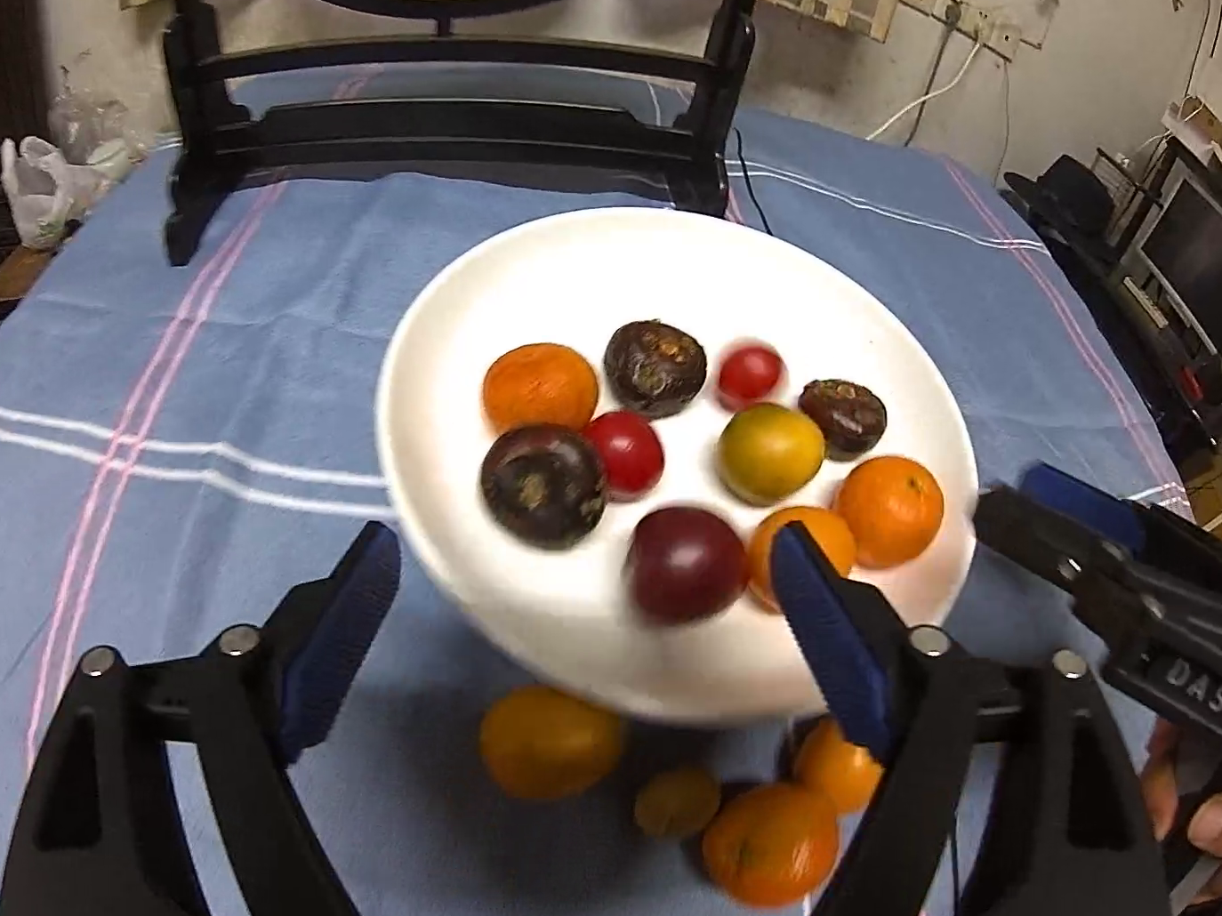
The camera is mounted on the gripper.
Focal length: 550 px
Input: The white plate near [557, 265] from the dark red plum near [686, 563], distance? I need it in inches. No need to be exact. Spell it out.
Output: seven inches
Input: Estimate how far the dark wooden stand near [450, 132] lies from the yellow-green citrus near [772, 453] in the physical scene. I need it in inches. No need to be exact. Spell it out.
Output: eleven inches
